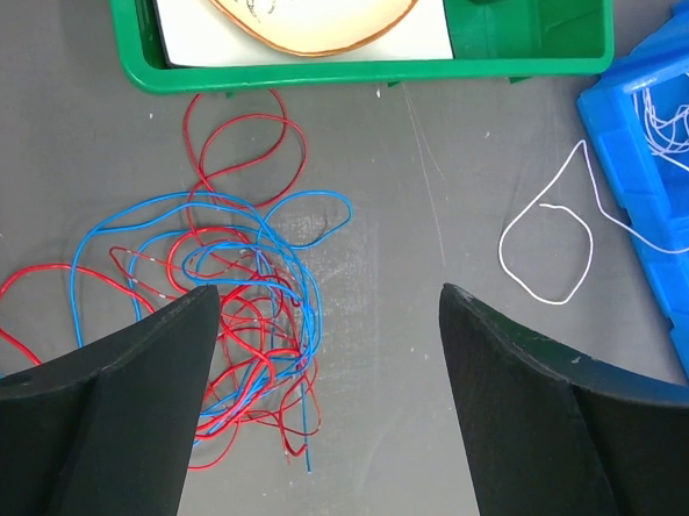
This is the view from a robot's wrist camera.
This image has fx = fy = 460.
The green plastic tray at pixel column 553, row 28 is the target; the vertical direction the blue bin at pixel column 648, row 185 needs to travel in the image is up.
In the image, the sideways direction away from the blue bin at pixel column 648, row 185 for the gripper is left.
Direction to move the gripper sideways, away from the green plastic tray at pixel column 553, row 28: left.
